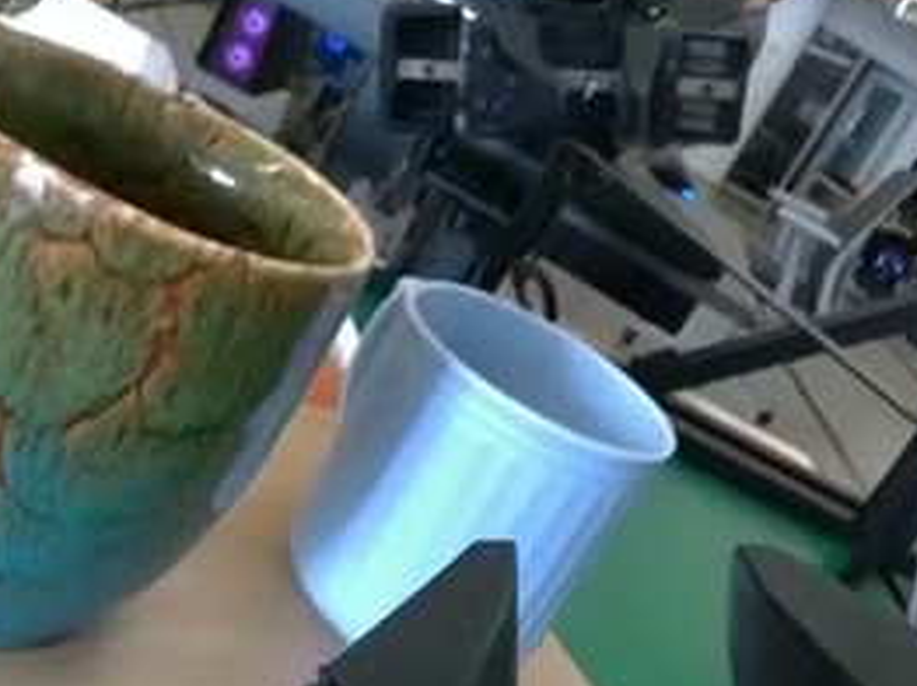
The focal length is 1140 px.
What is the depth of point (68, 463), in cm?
23.0
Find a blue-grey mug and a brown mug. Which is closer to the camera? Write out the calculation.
Blue-grey mug: pixel (467, 467), depth ≈ 30.4 cm
Brown mug: pixel (61, 327), depth ≈ 21.5 cm
Comparison: 21.5 < 30.4
Closer to the camera: brown mug
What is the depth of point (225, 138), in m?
0.296
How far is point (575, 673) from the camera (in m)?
0.389
